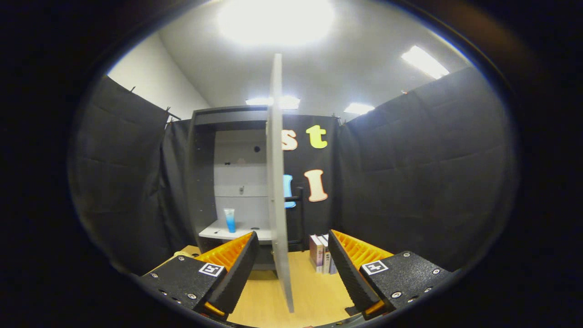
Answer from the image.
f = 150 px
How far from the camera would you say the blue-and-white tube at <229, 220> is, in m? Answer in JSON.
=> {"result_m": 0.583}
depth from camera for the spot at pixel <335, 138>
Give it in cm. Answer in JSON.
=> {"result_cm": 141.0}
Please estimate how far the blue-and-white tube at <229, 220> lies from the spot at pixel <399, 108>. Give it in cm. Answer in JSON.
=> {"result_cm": 130.3}
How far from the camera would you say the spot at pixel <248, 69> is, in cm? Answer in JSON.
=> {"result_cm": 188.7}
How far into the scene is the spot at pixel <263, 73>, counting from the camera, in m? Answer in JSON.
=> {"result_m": 2.063}
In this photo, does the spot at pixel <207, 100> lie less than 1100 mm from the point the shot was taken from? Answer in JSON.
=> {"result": false}
